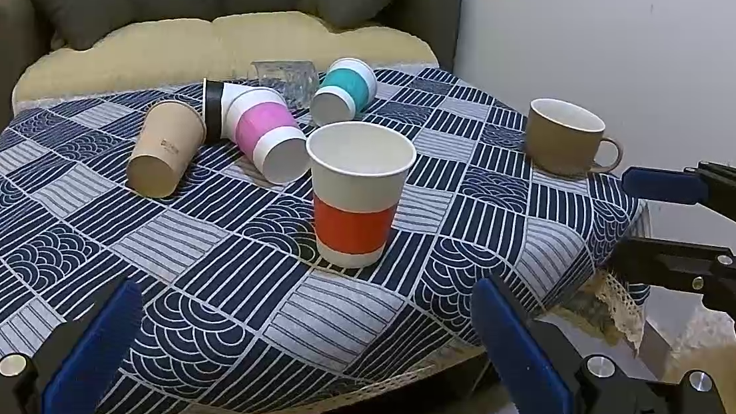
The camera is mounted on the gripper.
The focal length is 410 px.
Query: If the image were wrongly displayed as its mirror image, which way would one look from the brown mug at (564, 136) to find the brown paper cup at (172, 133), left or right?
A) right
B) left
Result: A
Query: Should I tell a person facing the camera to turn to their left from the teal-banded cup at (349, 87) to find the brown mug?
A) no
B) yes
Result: B
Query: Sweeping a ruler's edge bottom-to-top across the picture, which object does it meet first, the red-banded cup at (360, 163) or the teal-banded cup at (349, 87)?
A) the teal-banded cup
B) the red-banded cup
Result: B
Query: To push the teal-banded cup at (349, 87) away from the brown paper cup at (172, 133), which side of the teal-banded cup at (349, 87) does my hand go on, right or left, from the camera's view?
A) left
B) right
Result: A
